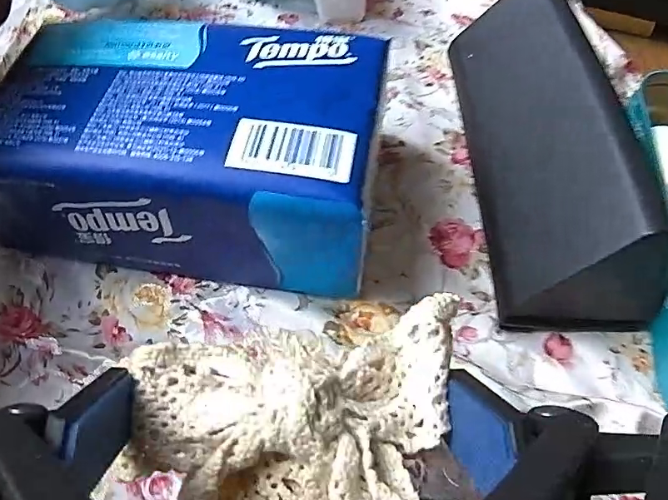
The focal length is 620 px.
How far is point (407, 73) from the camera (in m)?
0.311
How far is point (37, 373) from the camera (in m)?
0.212
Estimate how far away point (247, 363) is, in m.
0.129
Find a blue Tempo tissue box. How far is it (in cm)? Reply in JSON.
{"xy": [166, 146], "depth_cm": 19.9}
